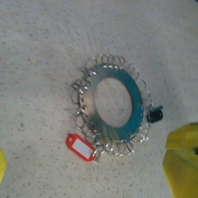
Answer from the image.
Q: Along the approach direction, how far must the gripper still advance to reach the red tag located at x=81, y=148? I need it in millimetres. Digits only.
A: 100
